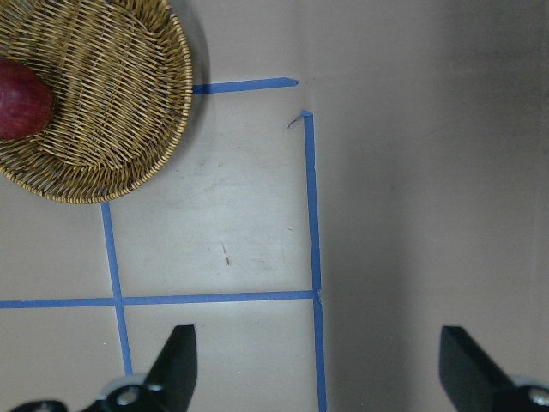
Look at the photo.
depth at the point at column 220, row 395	19.0 inches
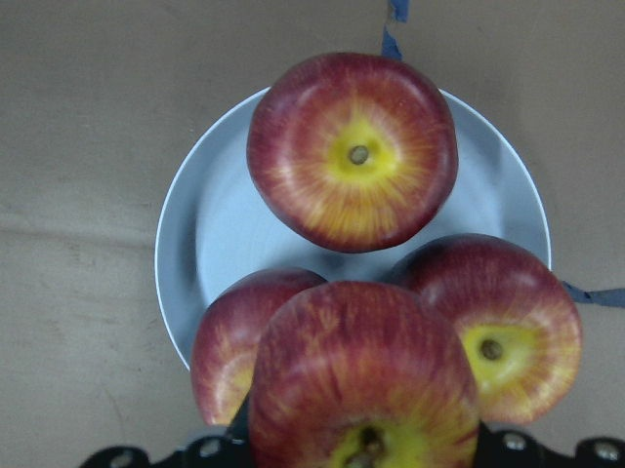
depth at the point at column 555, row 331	6.3 inches
